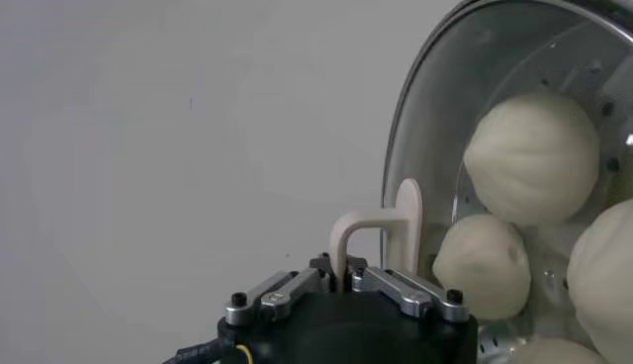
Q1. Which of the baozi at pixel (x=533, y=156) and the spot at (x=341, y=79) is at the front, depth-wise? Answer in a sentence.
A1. Pretty sure it's the baozi at pixel (x=533, y=156).

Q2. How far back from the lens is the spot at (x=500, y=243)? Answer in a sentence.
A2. The depth is 22.6 centimetres.

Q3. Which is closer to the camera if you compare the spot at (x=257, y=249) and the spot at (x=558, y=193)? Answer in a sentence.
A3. The spot at (x=558, y=193) is nearer the lens.

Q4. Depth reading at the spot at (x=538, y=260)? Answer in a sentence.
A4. The camera is 21.6 centimetres from the spot at (x=538, y=260).

